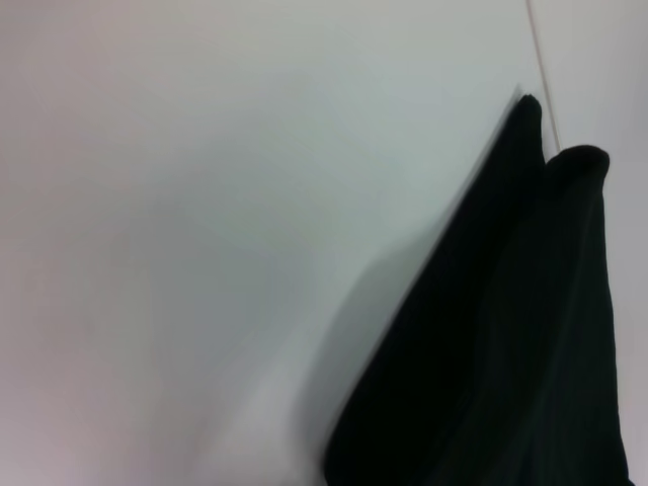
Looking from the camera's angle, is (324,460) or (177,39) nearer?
(177,39)

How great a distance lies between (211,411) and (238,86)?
0.256 feet

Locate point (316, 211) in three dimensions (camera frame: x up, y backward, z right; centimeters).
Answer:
(1.0, -17.5, 0.0)

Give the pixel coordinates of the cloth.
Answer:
(505, 345)

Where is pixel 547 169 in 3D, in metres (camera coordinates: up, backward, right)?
(0.035, -0.282, 0.104)

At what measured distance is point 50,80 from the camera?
113 millimetres

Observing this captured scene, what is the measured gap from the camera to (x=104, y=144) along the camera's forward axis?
0.400ft

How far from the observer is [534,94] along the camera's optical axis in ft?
0.976

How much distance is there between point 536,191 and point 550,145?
65mm

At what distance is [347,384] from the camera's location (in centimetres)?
19.0

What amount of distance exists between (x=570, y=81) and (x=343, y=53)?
20.3 cm

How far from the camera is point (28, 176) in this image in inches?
4.35

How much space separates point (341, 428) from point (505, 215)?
0.117 metres

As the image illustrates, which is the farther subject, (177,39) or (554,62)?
(554,62)

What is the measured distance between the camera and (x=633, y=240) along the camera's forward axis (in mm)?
465

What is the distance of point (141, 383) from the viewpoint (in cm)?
13.1

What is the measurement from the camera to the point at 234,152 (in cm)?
14.9
